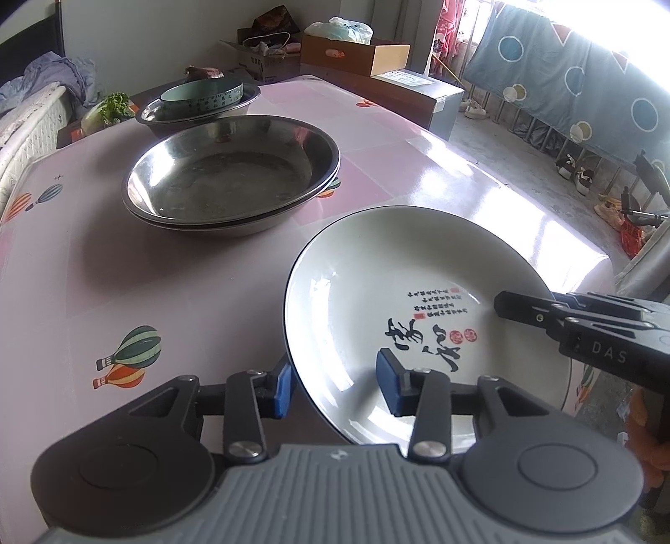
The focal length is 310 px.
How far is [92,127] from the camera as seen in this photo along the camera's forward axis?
1.355 ft

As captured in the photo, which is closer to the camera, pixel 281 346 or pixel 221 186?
pixel 281 346

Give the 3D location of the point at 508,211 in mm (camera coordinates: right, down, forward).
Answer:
(192, -85, 309)

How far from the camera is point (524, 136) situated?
1901 millimetres

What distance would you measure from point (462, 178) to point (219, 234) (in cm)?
28.0

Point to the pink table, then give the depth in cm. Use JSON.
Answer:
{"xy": [126, 285], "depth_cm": 19.6}

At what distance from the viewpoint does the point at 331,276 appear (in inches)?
7.34

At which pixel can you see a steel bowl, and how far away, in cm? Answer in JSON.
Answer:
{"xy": [155, 117], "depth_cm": 30.6}

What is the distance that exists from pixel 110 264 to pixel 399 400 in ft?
0.78

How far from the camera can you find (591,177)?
1.50m

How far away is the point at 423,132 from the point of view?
1.345 ft

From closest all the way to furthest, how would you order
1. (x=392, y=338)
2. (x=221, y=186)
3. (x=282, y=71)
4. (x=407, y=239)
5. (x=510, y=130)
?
1. (x=392, y=338)
2. (x=407, y=239)
3. (x=221, y=186)
4. (x=282, y=71)
5. (x=510, y=130)

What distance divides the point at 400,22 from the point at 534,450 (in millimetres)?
1768

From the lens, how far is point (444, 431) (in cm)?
6.7

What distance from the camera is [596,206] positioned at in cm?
141.0

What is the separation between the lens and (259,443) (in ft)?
0.21

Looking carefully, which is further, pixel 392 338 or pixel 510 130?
pixel 510 130

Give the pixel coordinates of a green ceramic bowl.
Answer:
(201, 94)

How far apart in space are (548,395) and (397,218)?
0.493 feet

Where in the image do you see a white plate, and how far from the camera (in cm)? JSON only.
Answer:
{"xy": [377, 293], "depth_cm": 19.4}

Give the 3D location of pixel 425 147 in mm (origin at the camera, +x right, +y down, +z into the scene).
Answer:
(116, -184, 374)
